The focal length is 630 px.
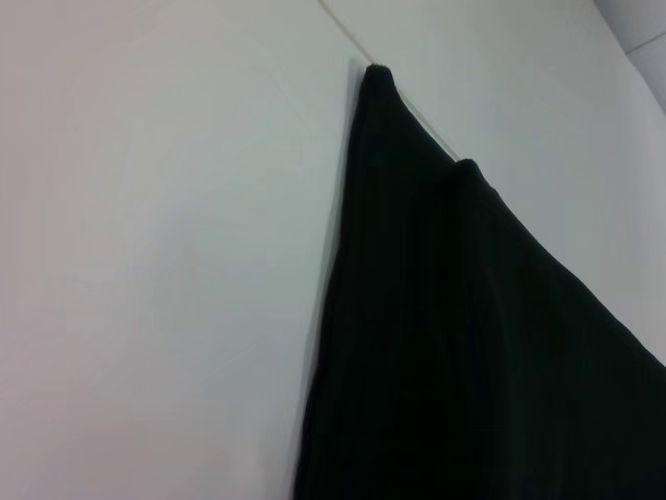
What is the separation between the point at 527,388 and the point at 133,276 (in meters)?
0.213

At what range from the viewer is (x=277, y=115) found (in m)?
0.243

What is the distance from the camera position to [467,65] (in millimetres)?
408

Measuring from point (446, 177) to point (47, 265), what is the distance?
206 millimetres

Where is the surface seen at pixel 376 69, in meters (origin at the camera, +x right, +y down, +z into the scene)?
(0.024, -0.087, 0.299)

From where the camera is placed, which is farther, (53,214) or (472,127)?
(472,127)

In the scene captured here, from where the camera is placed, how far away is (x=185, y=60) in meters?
0.215

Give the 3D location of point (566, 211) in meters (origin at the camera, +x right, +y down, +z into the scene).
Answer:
(0.172, -0.030, 0.457)

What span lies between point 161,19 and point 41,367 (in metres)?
0.126

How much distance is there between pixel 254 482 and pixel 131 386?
0.045 metres

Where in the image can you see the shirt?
(457, 345)

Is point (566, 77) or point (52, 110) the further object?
point (566, 77)

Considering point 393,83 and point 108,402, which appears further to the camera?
point 393,83

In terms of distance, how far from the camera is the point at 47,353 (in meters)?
0.144

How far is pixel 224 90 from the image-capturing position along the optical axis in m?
0.225

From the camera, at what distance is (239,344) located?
188 millimetres

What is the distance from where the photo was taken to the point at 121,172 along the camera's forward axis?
0.180 m

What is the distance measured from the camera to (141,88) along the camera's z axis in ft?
0.643
